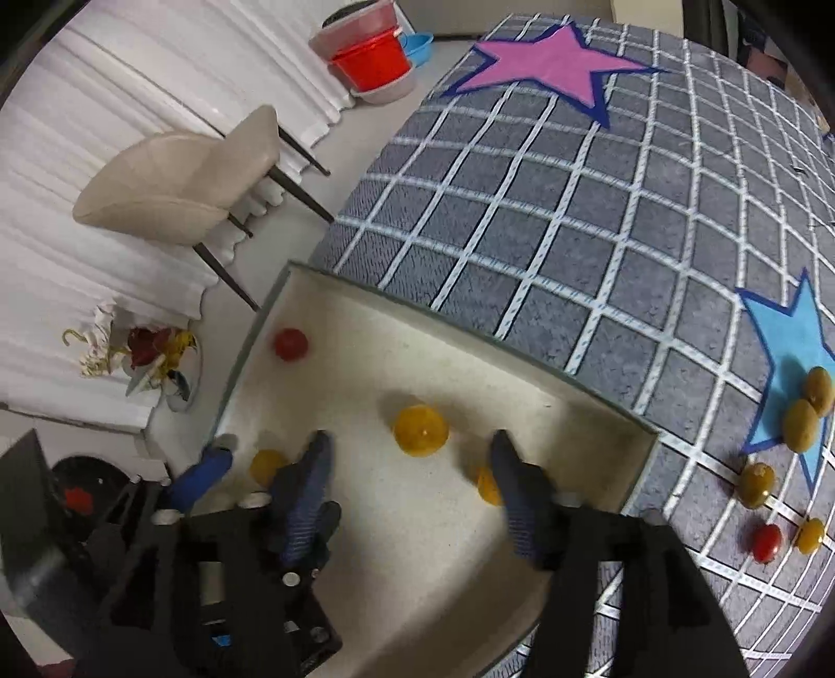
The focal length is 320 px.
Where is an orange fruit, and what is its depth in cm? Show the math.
Position in the image: (420, 431)
Edge pixels: (400, 410), (439, 450)
Size in the image = √((439 - 400)² + (450 - 410)²) = 56 px
Physical size ≈ 2.5 cm
Depth = focal length · physical size / size in the image = 320 · 2.5 / 56 = 14.3 cm
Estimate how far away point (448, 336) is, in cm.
14.8
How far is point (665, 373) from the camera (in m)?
0.114
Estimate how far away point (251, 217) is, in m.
1.276
